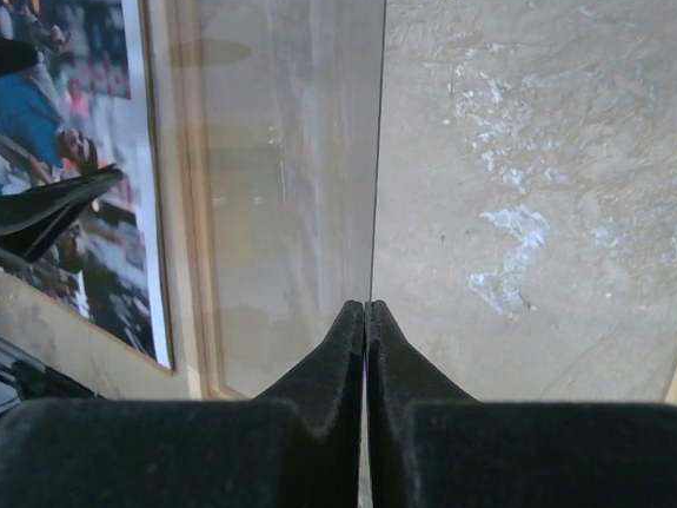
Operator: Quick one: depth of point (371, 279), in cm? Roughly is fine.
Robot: approx. 31cm
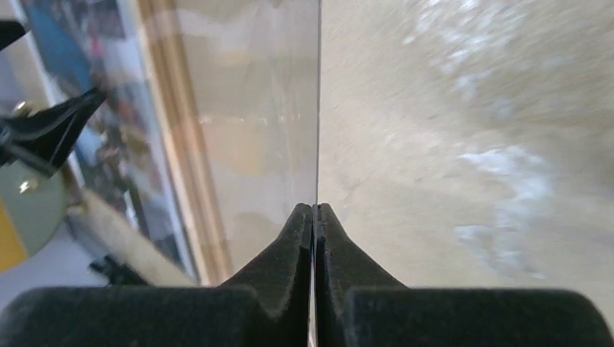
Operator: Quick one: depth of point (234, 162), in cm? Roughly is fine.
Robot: approx. 29cm
